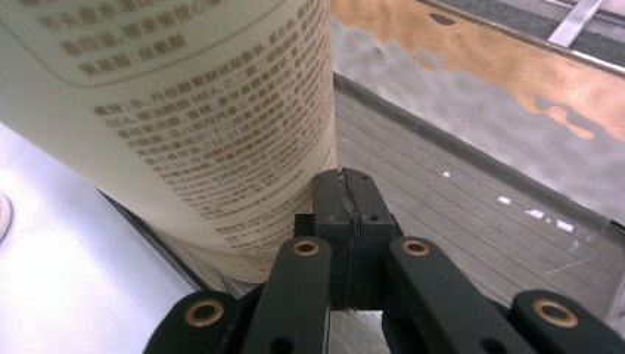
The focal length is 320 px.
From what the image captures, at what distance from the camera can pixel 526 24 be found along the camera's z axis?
115.4 cm

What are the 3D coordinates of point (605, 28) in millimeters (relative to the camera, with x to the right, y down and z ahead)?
(1014, -511, 1105)

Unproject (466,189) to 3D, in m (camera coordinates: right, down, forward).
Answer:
(0.087, 0.007, 0.179)

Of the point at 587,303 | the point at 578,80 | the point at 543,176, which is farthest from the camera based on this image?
the point at 543,176

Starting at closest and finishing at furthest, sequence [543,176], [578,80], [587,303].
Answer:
[578,80] < [587,303] < [543,176]

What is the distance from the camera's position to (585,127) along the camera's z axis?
139 mm

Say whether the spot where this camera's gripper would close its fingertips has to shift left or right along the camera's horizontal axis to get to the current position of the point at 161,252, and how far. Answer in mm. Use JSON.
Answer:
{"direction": "left", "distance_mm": 92}

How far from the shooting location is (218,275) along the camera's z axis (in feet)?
0.546

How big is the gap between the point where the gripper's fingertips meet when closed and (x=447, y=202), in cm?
9.2

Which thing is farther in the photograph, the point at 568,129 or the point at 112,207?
the point at 112,207

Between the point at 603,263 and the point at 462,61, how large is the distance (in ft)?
0.394

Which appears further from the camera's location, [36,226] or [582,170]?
[36,226]

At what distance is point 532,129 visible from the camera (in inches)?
6.18

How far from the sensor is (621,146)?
136mm

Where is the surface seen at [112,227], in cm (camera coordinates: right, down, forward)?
(-11.6, 3.0, 18.5)

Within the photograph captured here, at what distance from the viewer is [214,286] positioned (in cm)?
16.4

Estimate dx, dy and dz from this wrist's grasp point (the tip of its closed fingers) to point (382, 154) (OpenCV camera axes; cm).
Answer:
(3.4, -2.0, 8.1)

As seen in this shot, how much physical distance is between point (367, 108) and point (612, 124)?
0.120 m

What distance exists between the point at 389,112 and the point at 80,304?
0.206 m

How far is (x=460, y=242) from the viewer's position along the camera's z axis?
165 mm

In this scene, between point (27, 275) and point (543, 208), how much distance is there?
284 millimetres

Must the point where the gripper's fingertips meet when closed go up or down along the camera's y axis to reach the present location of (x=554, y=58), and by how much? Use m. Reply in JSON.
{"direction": "up", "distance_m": 0.054}

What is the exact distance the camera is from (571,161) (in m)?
0.156

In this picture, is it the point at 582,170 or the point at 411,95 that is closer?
the point at 582,170

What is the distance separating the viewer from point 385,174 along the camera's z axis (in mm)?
187

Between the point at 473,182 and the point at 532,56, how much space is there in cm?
7.1

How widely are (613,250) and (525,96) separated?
89mm
